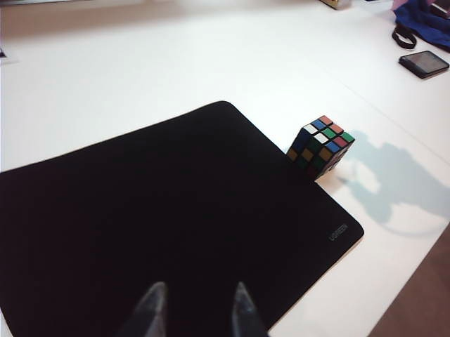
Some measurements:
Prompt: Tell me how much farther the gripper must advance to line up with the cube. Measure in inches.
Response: about 12.5 inches

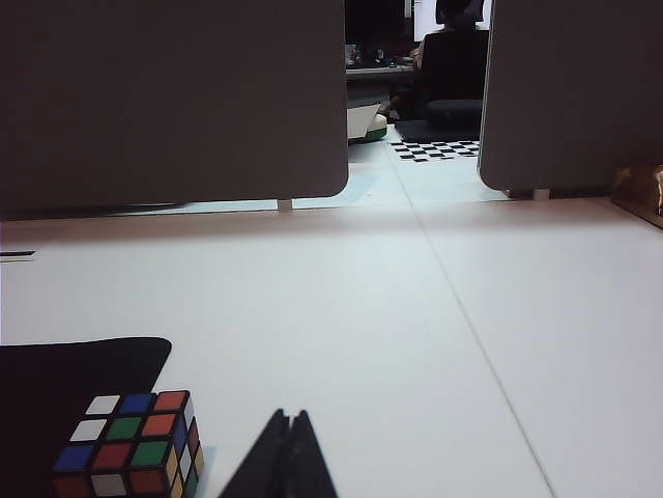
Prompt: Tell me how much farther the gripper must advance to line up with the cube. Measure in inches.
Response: about 3.6 inches

